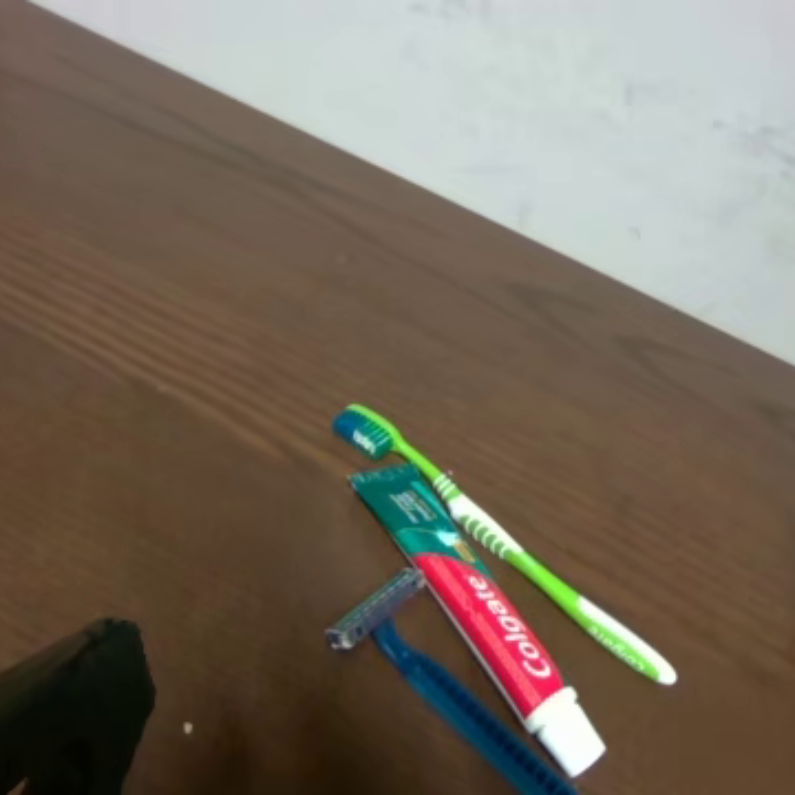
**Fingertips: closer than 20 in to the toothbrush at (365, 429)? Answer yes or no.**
Yes

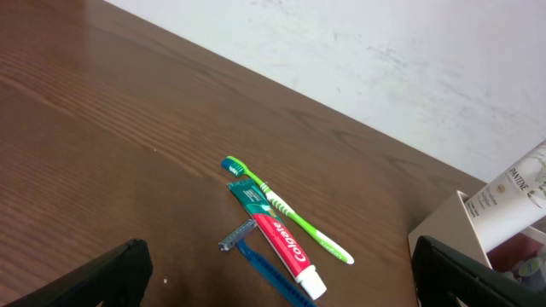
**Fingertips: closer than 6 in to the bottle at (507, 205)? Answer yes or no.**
No

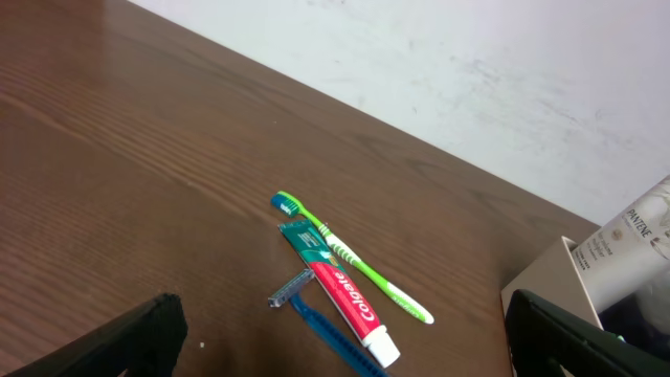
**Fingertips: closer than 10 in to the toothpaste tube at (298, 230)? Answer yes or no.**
Yes

